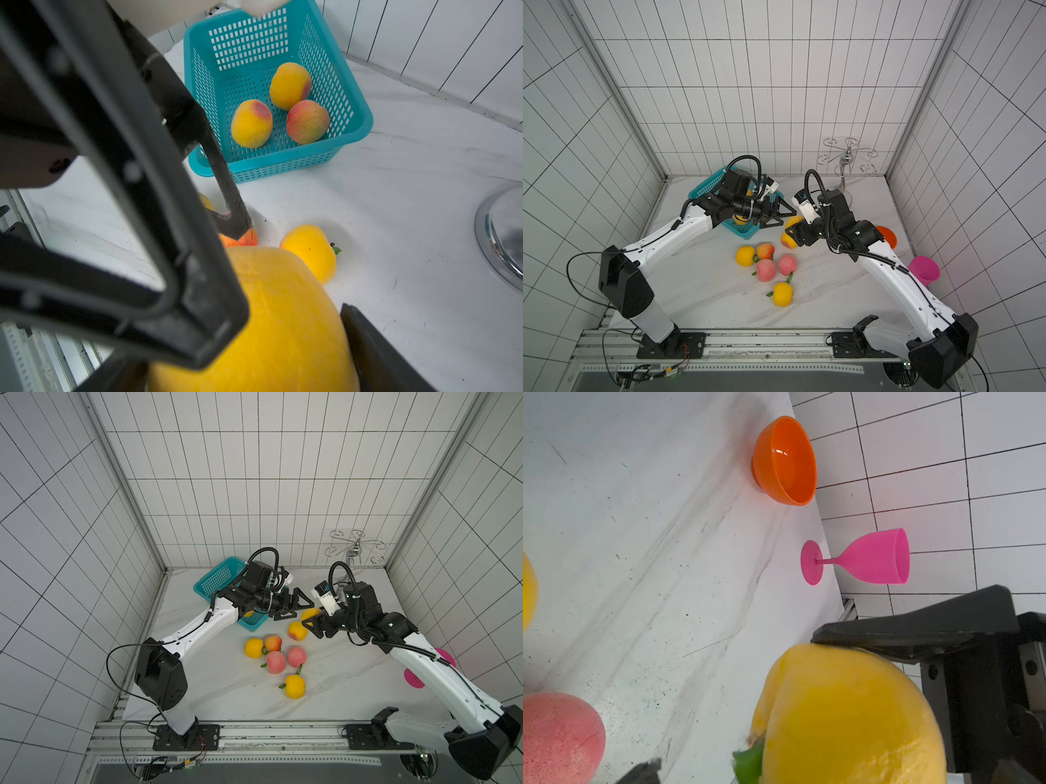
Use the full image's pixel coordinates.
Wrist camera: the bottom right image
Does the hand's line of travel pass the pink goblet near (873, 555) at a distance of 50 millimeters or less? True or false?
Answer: false
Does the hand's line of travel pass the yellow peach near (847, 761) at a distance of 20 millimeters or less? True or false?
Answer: true
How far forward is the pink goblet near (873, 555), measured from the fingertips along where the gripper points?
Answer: about 40.6 centimeters
